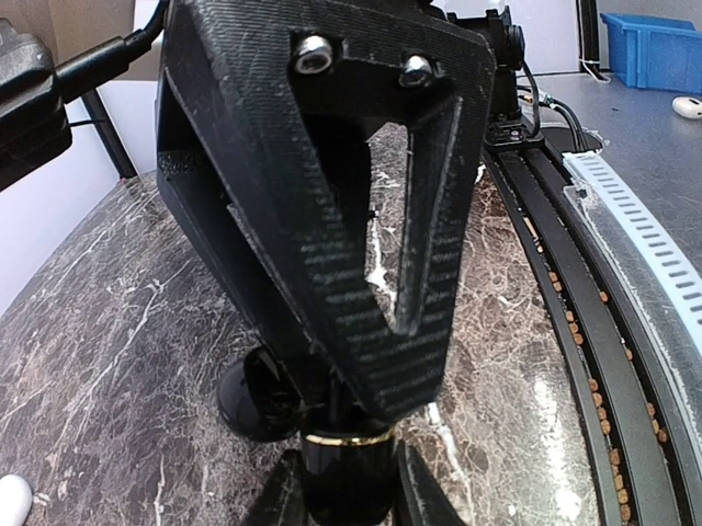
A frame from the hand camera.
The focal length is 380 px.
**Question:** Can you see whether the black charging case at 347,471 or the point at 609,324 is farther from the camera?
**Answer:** point at 609,324

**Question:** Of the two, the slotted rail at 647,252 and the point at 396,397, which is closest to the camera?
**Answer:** point at 396,397

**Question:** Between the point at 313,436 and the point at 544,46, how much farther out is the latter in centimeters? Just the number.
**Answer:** 46.9

